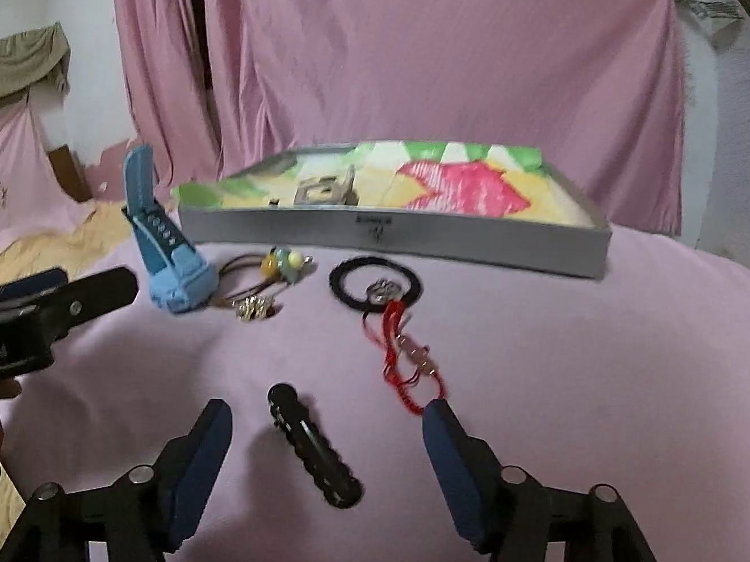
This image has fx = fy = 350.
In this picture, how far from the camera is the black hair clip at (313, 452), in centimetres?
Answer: The depth of the black hair clip at (313, 452) is 12.2 centimetres.
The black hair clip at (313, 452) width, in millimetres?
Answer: The real width of the black hair clip at (313, 452) is roughly 13 millimetres.
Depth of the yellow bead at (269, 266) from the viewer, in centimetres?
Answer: The yellow bead at (269, 266) has a depth from the camera of 21.9 centimetres.
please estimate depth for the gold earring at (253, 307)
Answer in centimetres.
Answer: Along the camera's viewing axis, the gold earring at (253, 307) is 19.9 centimetres out.
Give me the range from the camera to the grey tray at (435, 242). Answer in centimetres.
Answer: The camera sees the grey tray at (435, 242) at a depth of 21.4 centimetres.
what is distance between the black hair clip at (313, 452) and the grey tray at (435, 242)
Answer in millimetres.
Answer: A string stretched from the black hair clip at (313, 452) to the grey tray at (435, 242) would measure 154 millimetres.
